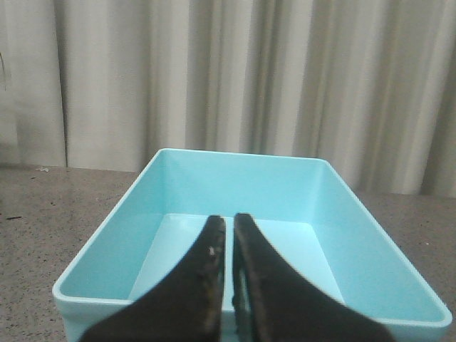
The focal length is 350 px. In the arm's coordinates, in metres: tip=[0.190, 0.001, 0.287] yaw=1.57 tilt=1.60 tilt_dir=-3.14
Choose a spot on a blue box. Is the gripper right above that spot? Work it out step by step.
Blue box: at (304, 209)
Where the gripper would land: below the image
Offset right in the image ≈ 0.139 m
Offset up in the image ≈ 0.363 m
Image right, in the arm's axes = (cos(yaw), sin(yaw)) = (cos(1.57), sin(1.57)) = (0.001, 1.000)
Image up, in the arm's axes = (-sin(yaw), cos(yaw)) = (-1.000, 0.001)
Move = offset right × image right + offset up × image up = 0.139 × (0.001, 1.000) + 0.363 × (-1.000, 0.001) = (-0.363, 0.139) m
Target = tip + move = (0.190, 0.001) + (-0.363, 0.139) = (-0.173, 0.140) m
Length of the move = √((-0.363)² + 0.139²) = 0.389 m
Lined up (within 0.02 m)? 0.389 ≥ 0.02, so no
